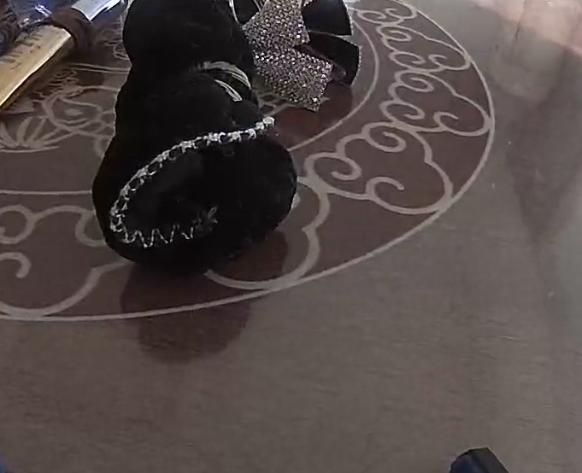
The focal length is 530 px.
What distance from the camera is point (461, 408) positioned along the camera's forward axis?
0.12 metres

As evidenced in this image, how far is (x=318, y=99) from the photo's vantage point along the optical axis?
19.6cm

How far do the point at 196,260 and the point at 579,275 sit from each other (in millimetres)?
125

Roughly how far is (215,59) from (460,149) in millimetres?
102

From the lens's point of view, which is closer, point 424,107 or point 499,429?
point 499,429

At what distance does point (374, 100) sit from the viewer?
211mm

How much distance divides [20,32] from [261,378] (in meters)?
0.20

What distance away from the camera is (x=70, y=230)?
14.7cm

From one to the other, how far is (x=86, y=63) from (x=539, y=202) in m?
0.20

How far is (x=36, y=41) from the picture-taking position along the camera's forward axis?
0.646 feet

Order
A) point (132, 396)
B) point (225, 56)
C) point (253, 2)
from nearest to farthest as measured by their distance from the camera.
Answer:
point (132, 396) → point (225, 56) → point (253, 2)

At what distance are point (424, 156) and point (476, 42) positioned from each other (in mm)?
130

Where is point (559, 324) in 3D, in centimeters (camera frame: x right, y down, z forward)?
(8.2, 2.4, 14.3)

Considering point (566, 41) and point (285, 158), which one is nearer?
point (285, 158)

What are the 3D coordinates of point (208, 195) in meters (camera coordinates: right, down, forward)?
(-0.019, -0.009, 0.120)

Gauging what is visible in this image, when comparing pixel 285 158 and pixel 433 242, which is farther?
pixel 433 242

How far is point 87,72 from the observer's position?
0.21m

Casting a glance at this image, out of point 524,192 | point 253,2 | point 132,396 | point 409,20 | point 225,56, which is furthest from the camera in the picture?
point 409,20

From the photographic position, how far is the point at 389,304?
141 mm

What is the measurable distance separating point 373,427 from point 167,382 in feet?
0.16

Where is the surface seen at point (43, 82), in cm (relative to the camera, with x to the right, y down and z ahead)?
(-10.5, -7.0, 20.3)

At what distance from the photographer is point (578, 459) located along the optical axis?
0.373 feet

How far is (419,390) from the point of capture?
12.4 cm
